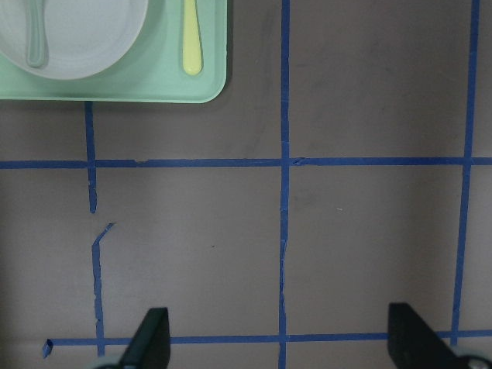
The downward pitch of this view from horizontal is 83°.
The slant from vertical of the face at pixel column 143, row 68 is 90°.
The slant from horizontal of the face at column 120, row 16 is 2°.
